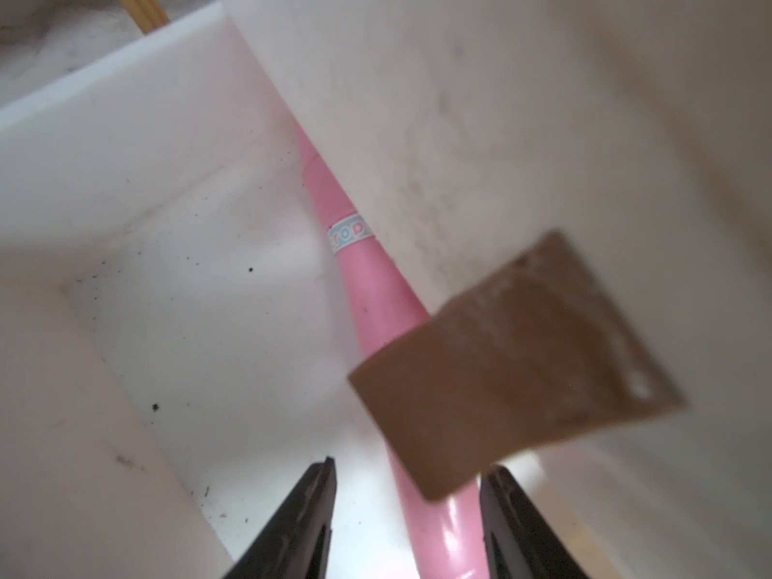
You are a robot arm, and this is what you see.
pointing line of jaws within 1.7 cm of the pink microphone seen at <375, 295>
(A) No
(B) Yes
(A)
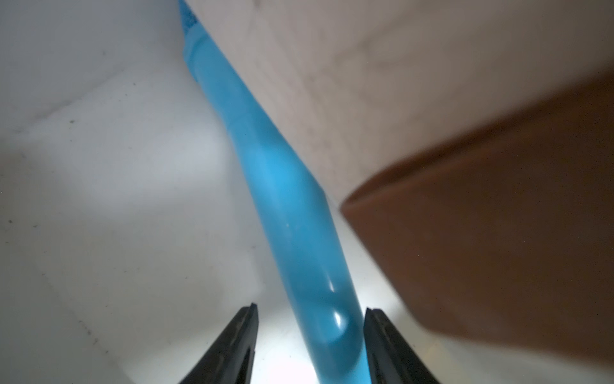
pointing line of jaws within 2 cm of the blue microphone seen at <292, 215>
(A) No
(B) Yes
(A)
